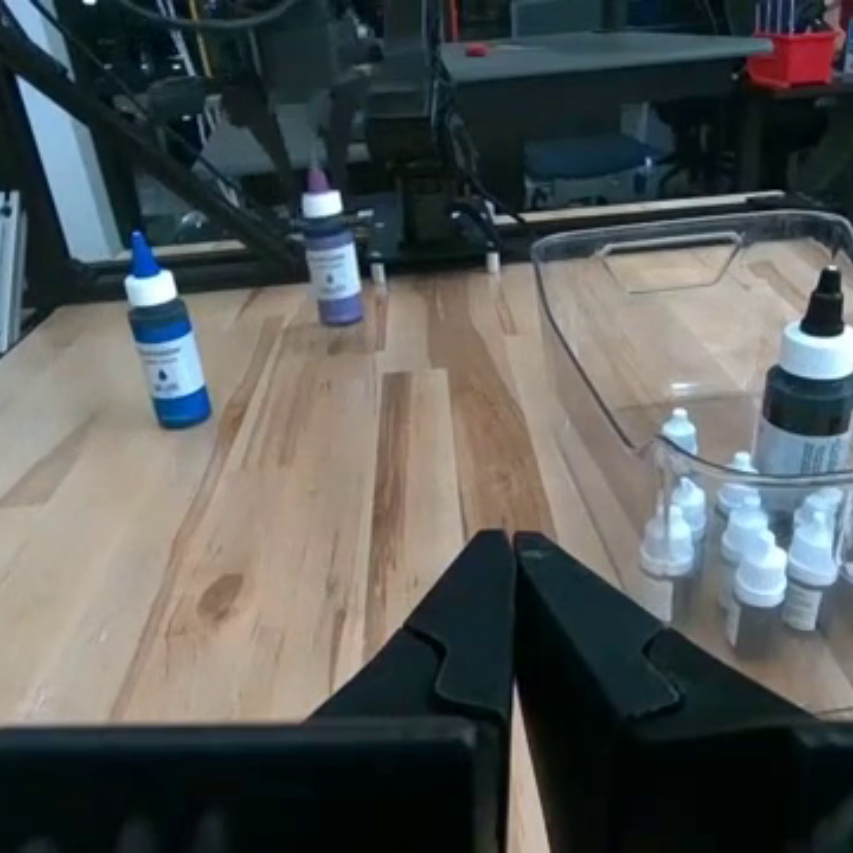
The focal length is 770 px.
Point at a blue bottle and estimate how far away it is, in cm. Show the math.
Location: (159, 316)
Edges: (134, 233), (189, 424)
Apparent size = sqrt((189 - 134)**2 + (424 - 233)**2) = 199 px
Real size ~ 11.9 cm
Distance from the camera = focal length * real size / apparent size = 770 * 11.9 / 199 = 46.0 cm
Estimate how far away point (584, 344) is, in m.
0.55
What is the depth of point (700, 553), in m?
0.30
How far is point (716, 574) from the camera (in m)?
0.29
